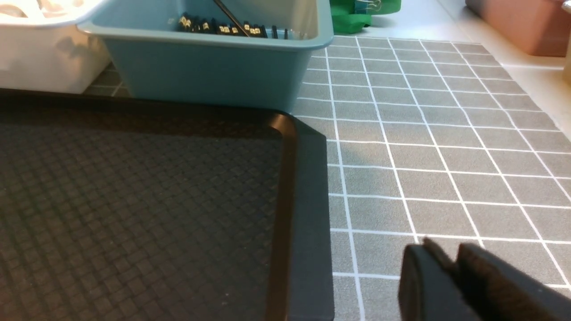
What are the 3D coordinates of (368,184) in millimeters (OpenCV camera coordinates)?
(66, 14, 358)

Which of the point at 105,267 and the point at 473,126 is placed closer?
the point at 105,267

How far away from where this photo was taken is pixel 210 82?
393 mm

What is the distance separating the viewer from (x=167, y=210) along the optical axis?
1.022 feet

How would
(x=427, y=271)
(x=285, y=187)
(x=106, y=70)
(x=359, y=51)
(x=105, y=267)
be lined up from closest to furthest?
1. (x=427, y=271)
2. (x=105, y=267)
3. (x=285, y=187)
4. (x=106, y=70)
5. (x=359, y=51)

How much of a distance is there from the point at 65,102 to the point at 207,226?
0.23m

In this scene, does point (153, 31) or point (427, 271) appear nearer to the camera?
point (427, 271)

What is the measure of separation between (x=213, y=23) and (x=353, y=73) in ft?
0.75

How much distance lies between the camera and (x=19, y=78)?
398 mm

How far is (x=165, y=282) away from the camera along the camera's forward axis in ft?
0.86

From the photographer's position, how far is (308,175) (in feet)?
1.02

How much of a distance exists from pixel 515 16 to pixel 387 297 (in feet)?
1.83

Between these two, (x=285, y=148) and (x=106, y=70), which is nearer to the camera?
(x=285, y=148)

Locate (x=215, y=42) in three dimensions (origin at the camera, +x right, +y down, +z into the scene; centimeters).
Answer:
(-6.7, -10.7, 34.6)

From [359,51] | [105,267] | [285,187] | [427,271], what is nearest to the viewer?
[427,271]

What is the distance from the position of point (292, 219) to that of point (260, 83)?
0.557ft

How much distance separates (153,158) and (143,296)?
5.61 inches

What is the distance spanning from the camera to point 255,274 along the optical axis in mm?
270

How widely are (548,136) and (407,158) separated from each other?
172 mm

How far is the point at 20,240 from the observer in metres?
0.28

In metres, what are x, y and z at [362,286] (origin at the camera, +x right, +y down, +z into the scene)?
(0.047, 0.080, 0.274)

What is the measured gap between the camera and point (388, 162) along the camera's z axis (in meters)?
0.38

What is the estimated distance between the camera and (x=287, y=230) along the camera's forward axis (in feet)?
0.89
